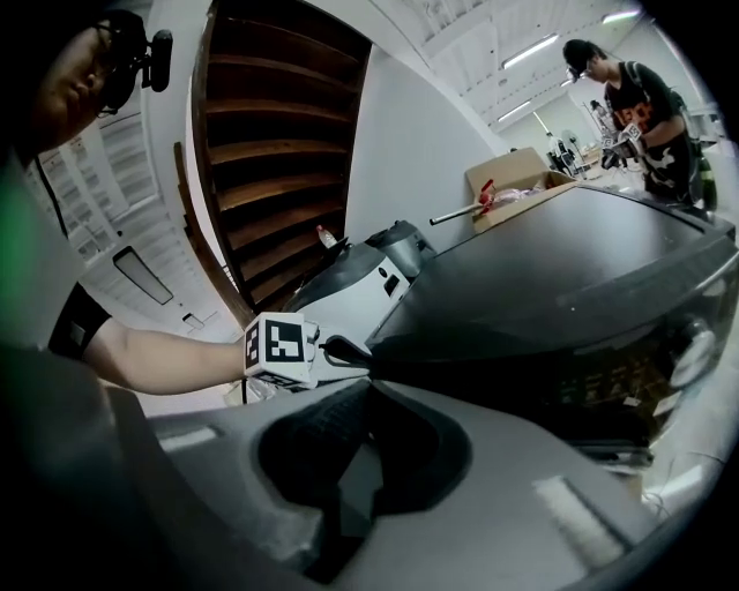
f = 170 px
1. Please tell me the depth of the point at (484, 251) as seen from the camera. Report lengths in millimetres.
390 mm.
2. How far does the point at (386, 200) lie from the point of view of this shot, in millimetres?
1575 mm.
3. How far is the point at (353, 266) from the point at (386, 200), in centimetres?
123.6 cm.
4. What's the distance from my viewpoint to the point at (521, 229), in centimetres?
33.7 cm.
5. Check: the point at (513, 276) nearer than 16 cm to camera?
No.
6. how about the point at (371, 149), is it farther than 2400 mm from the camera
No.
